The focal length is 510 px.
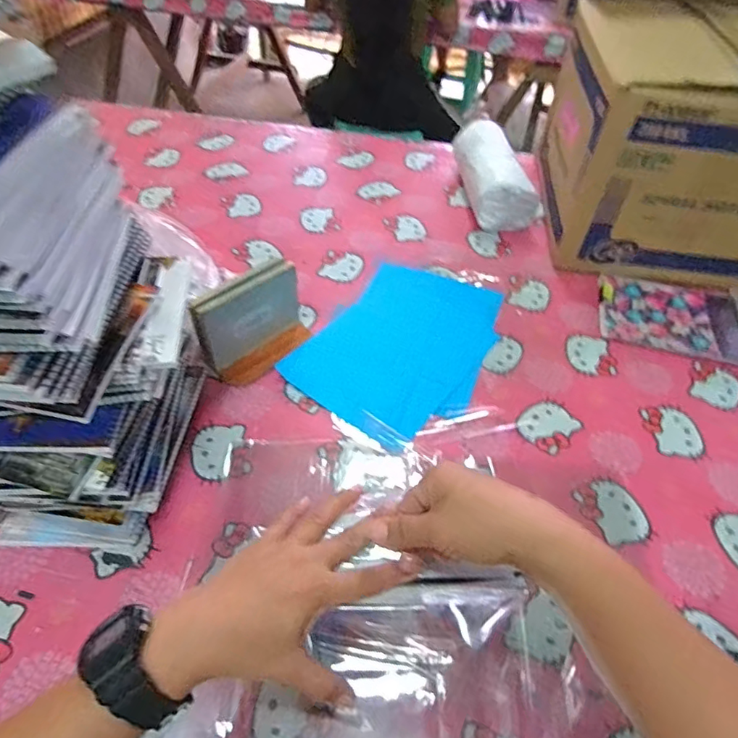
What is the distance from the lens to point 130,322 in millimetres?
466

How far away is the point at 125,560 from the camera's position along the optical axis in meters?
0.56

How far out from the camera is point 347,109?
1723 mm

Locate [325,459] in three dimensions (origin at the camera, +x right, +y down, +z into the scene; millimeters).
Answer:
(-55, 114, 647)

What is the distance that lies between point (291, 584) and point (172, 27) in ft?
8.92

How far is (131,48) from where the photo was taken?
226.6cm

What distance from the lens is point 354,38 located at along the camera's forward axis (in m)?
1.60

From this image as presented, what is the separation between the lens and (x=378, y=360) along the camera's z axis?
29.30 inches

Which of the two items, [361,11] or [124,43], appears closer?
[361,11]

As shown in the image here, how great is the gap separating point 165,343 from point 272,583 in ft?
0.83

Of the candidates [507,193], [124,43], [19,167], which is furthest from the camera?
[124,43]

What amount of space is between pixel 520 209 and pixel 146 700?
34.75 inches

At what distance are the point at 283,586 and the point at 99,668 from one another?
10.8cm

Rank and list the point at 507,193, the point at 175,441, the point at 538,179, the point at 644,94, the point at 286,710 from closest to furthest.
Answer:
1. the point at 286,710
2. the point at 175,441
3. the point at 644,94
4. the point at 507,193
5. the point at 538,179

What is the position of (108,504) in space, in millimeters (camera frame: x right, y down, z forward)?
(-276, 144, 546)

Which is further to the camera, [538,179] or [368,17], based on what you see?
[368,17]

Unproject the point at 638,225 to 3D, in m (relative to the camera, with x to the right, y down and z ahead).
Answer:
(0.425, -0.227, 0.813)

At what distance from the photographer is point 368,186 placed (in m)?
1.05

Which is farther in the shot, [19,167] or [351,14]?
[351,14]

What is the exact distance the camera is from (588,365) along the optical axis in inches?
30.02

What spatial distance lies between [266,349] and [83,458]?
1.064 feet

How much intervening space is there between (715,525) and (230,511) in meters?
0.57

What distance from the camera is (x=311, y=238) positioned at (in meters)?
0.94
